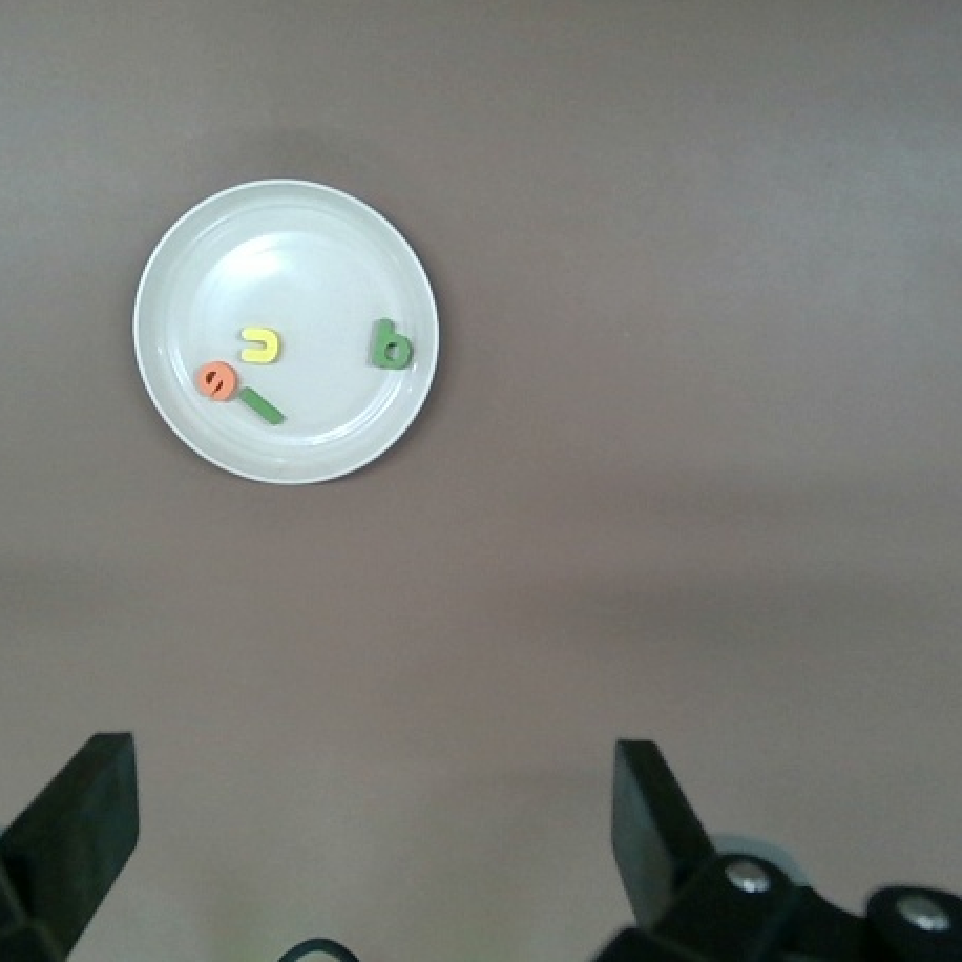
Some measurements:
Do the fingers need to come up or go down in the wrist cam's view to aim at the thin green bar?
Up.

How far is the thin green bar laterally from where the fingertips are? (Unit: metres)
Left: 0.112m.

how far is the thin green bar in front of gripper along the direction its pointing
(Unit: metres)
0.404m.

